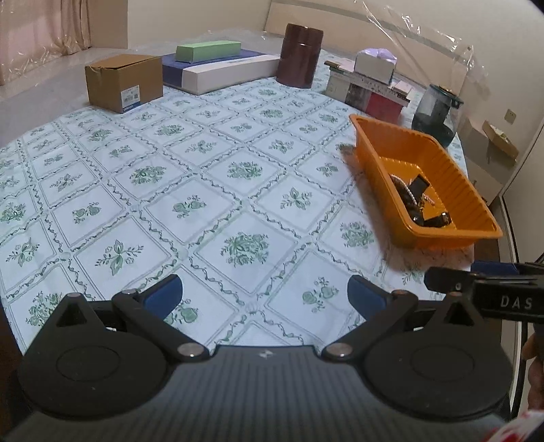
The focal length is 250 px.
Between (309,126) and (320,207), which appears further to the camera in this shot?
(309,126)

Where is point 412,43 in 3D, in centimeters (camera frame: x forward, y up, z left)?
(116.0, 112.1, -96.2)

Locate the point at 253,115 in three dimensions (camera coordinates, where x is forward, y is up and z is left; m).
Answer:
(0.474, 0.196, 0.023)

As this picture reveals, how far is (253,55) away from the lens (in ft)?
2.191

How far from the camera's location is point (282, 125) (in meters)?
0.460

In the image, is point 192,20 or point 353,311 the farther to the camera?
point 192,20

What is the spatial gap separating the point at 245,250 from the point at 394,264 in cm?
17.2

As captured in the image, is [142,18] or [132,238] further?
[142,18]

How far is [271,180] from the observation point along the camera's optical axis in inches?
13.24

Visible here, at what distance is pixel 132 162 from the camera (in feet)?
1.059

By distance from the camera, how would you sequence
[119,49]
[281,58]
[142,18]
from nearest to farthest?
[281,58], [142,18], [119,49]

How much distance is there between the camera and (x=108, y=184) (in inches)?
11.24

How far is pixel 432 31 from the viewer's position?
3.397ft

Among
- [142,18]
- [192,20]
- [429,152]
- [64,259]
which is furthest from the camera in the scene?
[192,20]

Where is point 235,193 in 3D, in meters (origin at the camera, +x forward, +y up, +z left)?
(0.307, 0.027, 0.037)

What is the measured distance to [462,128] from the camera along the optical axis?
1251 mm

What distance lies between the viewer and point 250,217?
0.283 m

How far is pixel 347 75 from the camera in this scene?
56.1 cm

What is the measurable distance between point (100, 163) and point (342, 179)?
365mm

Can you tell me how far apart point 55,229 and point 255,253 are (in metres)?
0.234

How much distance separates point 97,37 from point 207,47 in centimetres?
130.6

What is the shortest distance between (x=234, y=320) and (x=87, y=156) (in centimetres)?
33.3

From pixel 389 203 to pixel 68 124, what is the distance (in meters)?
0.597
